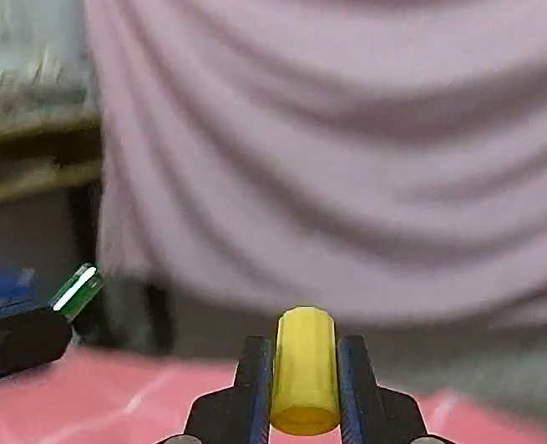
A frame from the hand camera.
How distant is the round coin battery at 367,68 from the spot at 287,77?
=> I can't answer that: there isn't a round coin battery in the photo.
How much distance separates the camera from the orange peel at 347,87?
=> No orange peel in view, so I can't say.
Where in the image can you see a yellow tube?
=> 303,370
